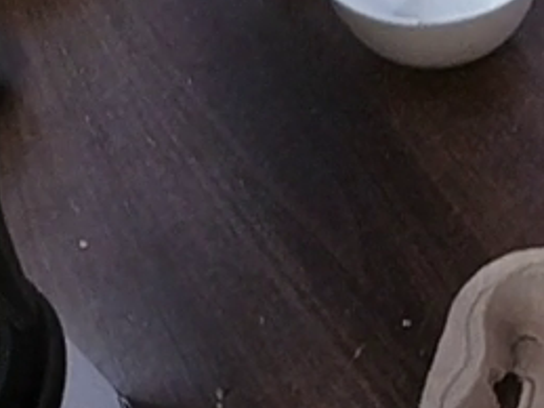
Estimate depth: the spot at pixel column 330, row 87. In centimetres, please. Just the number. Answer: 39.1
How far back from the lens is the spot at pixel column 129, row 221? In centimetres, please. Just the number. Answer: 38.1
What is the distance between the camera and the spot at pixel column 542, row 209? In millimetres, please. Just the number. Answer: 319
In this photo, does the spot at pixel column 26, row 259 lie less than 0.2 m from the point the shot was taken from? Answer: No
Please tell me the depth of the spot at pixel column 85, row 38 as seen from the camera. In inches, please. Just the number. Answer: 18.7
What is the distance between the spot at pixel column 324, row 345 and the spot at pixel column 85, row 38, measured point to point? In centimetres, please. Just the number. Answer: 28.3
